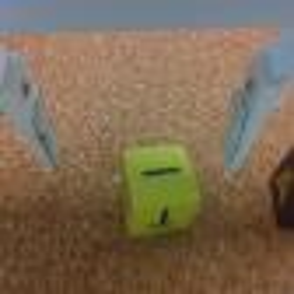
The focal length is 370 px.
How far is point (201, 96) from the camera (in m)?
0.273
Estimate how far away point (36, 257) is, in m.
0.188
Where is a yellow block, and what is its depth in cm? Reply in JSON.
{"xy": [162, 190], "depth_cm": 18.0}
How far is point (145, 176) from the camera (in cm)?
18.4
